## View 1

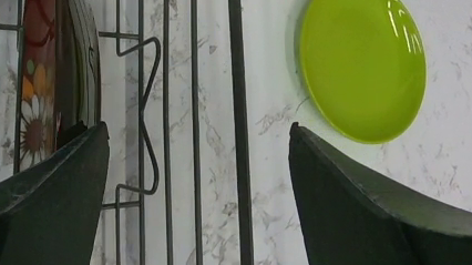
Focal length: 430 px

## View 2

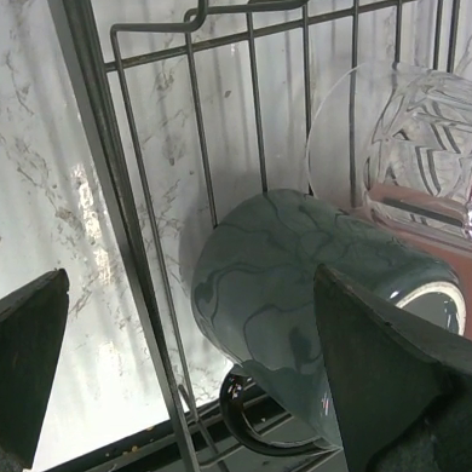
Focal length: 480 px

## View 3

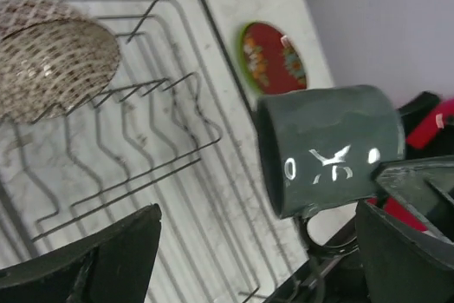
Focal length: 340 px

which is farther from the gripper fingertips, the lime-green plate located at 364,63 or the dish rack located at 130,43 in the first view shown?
the lime-green plate
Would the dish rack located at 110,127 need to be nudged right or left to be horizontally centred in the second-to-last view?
right
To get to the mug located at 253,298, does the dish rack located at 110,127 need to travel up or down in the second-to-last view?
down
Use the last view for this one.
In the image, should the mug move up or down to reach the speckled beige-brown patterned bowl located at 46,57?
up
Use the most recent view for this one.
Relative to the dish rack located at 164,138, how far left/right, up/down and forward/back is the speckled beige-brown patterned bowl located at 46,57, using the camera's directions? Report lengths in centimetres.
left: 3.8 cm, up: 4.5 cm, back: 17.8 cm
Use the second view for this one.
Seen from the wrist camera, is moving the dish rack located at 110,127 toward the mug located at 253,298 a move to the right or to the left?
right
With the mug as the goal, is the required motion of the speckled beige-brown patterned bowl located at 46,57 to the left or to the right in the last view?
right
